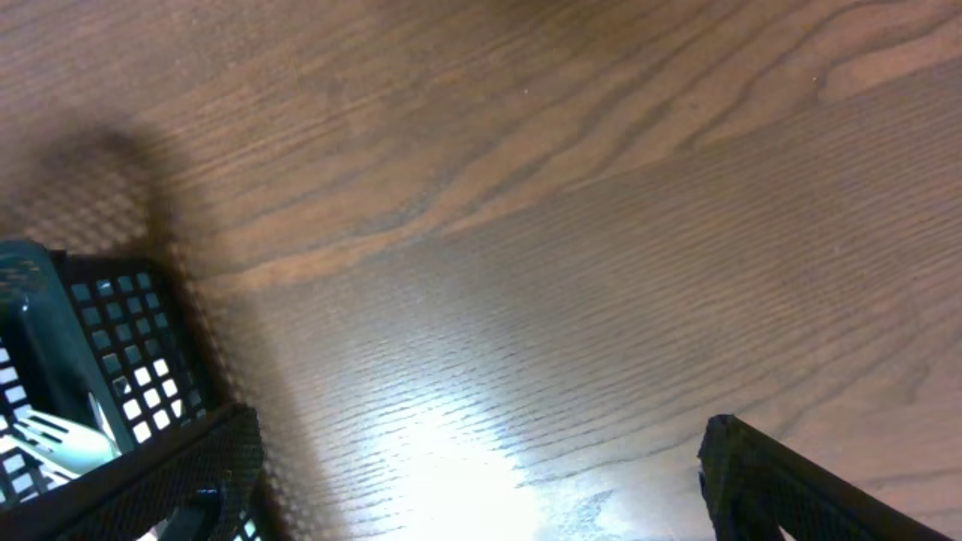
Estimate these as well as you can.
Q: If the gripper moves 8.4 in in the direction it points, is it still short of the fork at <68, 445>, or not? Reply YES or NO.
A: NO.
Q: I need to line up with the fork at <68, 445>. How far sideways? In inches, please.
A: left 9.5
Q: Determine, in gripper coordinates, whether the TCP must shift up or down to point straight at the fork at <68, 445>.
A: down
